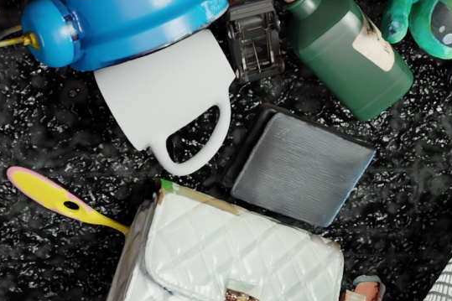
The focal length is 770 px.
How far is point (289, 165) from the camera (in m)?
0.664
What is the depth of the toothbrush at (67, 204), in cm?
64.2
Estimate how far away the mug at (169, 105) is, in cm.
58.3
